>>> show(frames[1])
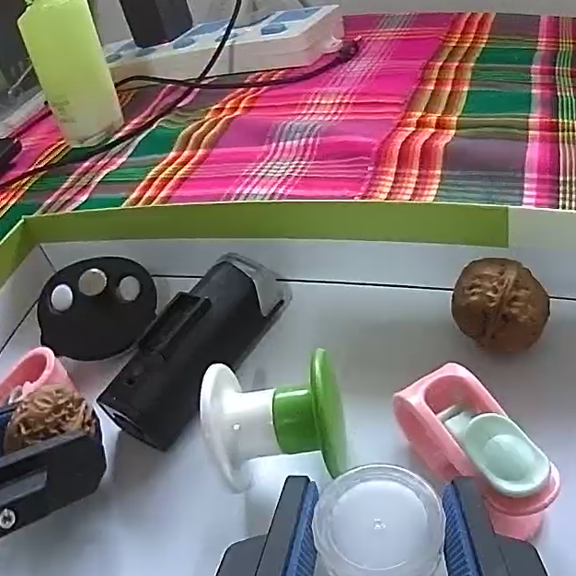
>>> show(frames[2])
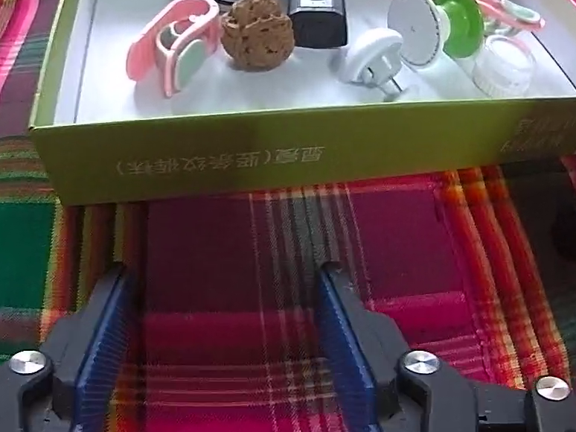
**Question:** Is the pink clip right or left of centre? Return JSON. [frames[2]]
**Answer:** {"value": "left"}

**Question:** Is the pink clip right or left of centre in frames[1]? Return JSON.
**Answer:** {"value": "right"}

